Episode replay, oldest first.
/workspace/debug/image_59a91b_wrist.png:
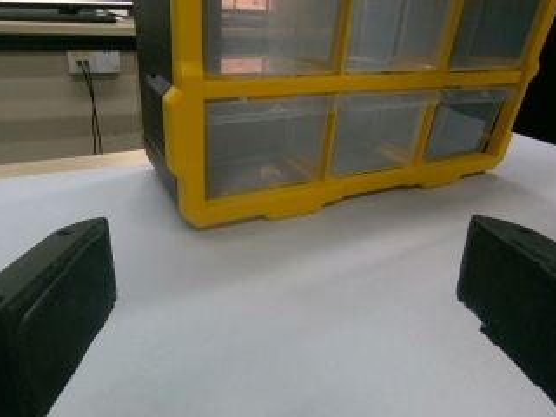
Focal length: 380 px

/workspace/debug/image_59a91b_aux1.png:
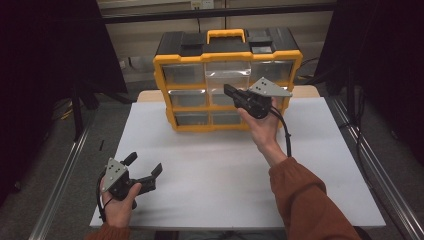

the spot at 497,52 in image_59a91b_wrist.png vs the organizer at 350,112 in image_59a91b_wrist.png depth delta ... 6 cm
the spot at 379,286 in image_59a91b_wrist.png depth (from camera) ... 27 cm
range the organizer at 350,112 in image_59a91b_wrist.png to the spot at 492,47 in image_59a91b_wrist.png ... 18 cm
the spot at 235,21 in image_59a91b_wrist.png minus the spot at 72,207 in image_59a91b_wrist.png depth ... -7 cm
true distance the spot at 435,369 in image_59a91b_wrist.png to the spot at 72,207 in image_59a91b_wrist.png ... 31 cm
